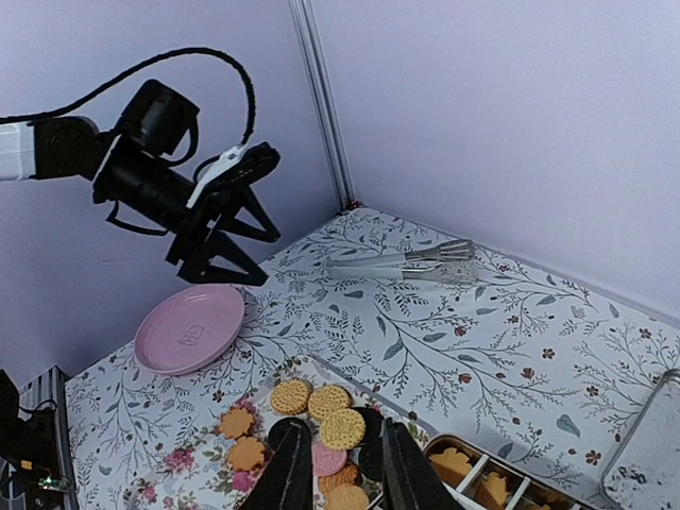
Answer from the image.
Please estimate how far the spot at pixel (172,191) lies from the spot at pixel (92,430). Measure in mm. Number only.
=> 375
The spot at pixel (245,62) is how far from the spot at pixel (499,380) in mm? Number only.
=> 660
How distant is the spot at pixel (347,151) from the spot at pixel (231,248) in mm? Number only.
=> 502
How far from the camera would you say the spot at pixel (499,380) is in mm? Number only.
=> 360
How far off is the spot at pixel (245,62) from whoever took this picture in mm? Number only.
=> 603
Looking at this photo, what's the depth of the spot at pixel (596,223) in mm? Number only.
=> 408
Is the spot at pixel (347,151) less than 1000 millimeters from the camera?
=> yes
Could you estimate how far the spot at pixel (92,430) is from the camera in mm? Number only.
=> 393
